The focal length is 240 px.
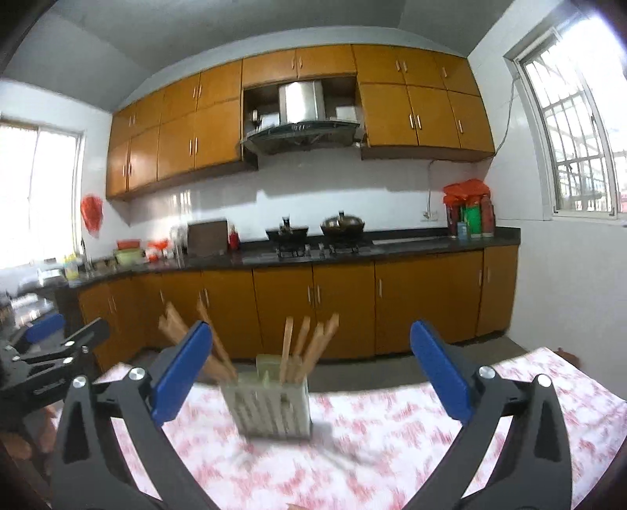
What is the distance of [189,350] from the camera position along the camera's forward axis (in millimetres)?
90

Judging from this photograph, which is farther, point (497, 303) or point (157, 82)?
point (157, 82)

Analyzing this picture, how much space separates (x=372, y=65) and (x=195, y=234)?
2.060m

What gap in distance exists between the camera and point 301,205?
1939 millimetres

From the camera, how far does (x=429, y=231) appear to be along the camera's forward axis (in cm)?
186.1

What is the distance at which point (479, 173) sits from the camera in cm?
169.4

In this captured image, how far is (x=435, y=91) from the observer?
4.461 ft

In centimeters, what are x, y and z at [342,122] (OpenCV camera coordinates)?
(20.3, -87.8, 140.5)

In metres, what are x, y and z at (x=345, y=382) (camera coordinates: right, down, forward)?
(0.202, 0.768, 1.318)

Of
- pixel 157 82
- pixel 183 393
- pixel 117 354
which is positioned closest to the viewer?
pixel 183 393

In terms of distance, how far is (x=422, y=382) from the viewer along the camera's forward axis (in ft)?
3.878

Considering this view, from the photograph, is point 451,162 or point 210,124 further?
point 451,162

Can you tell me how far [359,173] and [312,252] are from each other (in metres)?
0.828

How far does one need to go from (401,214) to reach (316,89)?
121.2 centimetres

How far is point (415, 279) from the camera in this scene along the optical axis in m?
1.386

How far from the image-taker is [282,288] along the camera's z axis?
1457mm

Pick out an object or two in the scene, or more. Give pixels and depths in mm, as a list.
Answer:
- floral tablecloth (372, 459): 258 mm
- slotted holder (274, 404): 296 mm

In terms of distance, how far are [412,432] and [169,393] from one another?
1.329 ft
